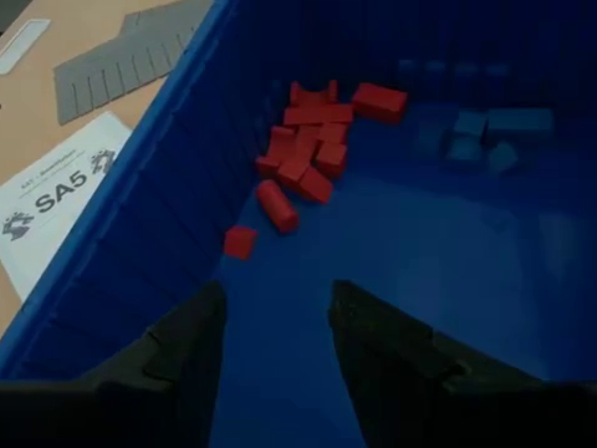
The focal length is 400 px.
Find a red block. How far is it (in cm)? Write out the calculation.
Position in the image: (379, 101)
Endpoints: (354, 96), (404, 110)
Apparent size = √((404 − 354)² + (110 − 96)²) = 52 px
Physical size ≈ 6.3 cm
Depth = focal length × physical size ÷ apparent size = 400 × 6.3 ÷ 52 = 48.5 cm
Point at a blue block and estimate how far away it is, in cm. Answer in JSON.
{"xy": [504, 156], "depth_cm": 43.6}
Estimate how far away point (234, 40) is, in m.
0.40
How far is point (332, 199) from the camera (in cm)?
48.7
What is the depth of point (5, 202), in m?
0.62
